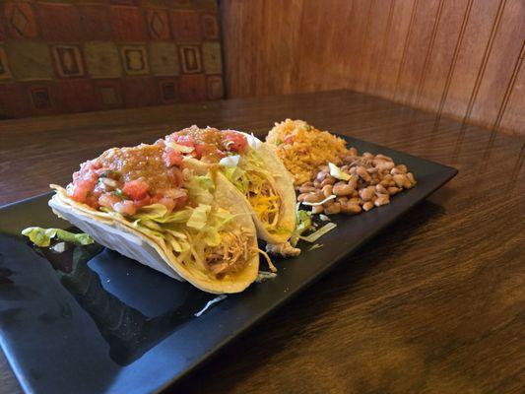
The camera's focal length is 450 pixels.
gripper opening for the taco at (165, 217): 6.6 cm.
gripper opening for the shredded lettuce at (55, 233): 1.2 cm.
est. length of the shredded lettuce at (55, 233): 4.6 cm.
